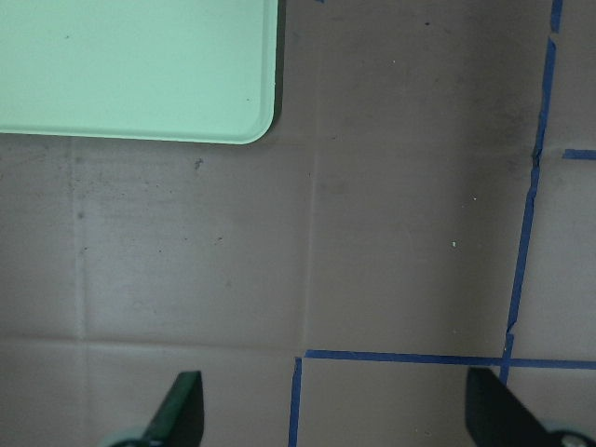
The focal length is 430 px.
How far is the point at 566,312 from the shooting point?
1.576 feet

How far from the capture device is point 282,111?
1.442 feet

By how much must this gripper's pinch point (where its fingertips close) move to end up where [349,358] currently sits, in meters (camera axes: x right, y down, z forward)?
(0.045, 0.093, 0.330)

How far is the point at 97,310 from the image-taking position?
1.567 ft

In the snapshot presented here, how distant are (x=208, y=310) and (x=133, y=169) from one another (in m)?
0.17

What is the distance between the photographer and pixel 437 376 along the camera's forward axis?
19.48 inches

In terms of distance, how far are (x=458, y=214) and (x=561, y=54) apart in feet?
0.61

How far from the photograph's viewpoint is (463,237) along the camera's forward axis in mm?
465

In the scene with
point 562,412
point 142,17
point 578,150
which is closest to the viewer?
point 142,17

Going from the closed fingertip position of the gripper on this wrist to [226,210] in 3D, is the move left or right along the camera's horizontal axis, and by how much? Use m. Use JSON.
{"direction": "left", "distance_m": 0.089}

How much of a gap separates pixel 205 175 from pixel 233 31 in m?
0.14

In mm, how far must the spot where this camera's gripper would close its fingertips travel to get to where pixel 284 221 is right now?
308

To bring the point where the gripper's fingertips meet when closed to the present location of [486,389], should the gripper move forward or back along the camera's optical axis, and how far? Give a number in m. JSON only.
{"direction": "back", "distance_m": 0.030}

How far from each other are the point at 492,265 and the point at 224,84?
342 mm

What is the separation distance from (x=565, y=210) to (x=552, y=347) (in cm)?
15.7

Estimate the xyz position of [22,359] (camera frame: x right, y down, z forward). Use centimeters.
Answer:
(-31.3, 15.3, 48.8)

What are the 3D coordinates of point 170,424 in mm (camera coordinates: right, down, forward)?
(-34, 52, 113)

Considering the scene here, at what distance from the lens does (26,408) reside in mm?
500

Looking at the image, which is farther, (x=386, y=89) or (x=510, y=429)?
(x=386, y=89)

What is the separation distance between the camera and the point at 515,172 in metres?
0.45

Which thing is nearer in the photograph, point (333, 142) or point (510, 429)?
point (510, 429)

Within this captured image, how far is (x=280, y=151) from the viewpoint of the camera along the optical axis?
0.45 metres

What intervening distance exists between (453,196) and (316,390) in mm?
267

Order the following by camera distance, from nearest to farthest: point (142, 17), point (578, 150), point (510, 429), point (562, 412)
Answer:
point (510, 429) → point (142, 17) → point (578, 150) → point (562, 412)

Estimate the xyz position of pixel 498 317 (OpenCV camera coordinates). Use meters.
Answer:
(0.222, 0.103, 0.482)

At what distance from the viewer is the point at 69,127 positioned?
1.442 ft

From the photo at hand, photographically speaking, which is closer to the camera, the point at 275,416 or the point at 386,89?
the point at 386,89
